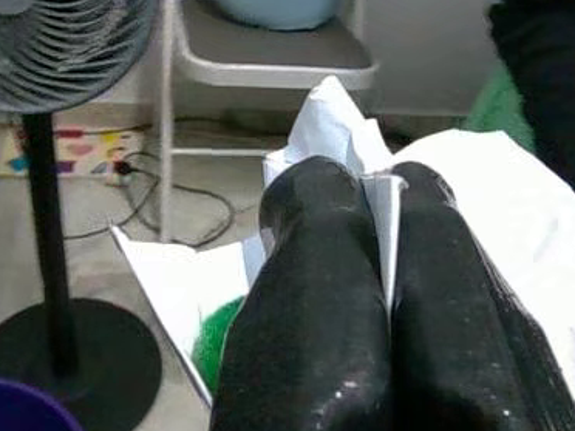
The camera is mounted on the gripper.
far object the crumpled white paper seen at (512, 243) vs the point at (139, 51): point at (139, 51)
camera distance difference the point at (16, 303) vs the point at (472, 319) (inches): 40.2
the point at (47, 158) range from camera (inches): 29.7
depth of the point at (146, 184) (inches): 53.2
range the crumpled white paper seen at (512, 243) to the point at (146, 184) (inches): 50.8
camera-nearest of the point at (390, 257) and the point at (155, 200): point at (390, 257)
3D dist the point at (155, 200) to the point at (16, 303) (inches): 13.7
